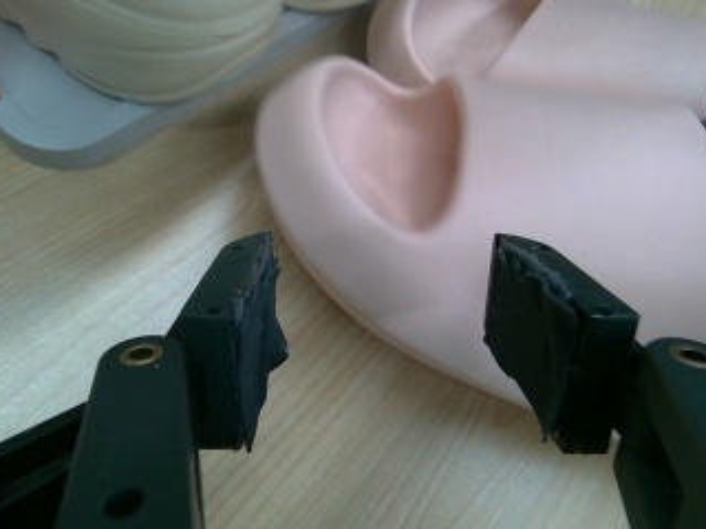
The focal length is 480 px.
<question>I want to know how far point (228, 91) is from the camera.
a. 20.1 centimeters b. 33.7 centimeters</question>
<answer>a</answer>
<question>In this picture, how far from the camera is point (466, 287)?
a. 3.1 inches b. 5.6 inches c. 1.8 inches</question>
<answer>b</answer>
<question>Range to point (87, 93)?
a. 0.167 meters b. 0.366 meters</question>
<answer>a</answer>
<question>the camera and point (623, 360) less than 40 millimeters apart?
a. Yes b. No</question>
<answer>b</answer>
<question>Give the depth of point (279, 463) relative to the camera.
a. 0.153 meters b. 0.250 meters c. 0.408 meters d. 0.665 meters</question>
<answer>a</answer>
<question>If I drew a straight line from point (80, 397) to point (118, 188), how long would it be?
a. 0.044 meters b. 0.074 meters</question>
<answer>b</answer>
